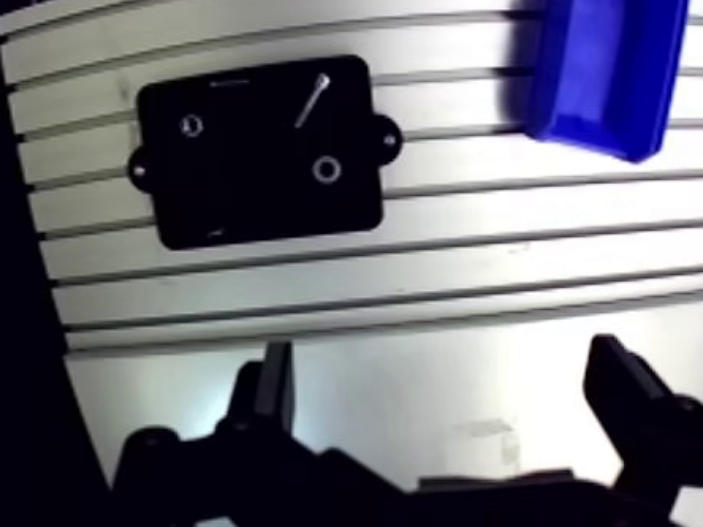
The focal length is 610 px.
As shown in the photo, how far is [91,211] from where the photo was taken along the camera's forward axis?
0.54m

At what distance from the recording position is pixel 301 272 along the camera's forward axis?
55.7cm

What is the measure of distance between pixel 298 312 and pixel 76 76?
1.004 ft

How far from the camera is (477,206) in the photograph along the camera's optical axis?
1.755 ft

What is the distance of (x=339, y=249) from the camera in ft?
1.80

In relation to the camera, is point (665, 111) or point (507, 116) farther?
point (507, 116)

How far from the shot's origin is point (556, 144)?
515mm

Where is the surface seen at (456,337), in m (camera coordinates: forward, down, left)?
(0.566, 0.070, -0.099)

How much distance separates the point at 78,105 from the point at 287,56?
197mm

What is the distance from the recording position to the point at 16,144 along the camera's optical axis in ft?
1.84

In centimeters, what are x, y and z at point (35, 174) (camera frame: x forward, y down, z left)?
(52.2, -8.7, 30.2)

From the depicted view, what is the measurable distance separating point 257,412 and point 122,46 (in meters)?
0.46

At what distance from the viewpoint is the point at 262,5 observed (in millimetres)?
478

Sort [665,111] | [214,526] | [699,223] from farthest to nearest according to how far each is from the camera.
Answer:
[214,526]
[699,223]
[665,111]

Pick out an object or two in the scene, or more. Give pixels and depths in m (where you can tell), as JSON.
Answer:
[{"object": "blue bin", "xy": [608, 60], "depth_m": 0.489}, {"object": "black tray", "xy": [241, 201], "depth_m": 0.522}, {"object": "small metal ring", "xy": [326, 170]}, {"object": "slim silver bolt", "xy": [309, 105], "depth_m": 0.494}]

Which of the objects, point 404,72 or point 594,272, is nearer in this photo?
point 404,72

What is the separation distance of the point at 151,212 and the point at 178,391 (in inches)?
7.22

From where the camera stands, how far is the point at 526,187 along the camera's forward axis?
0.53m
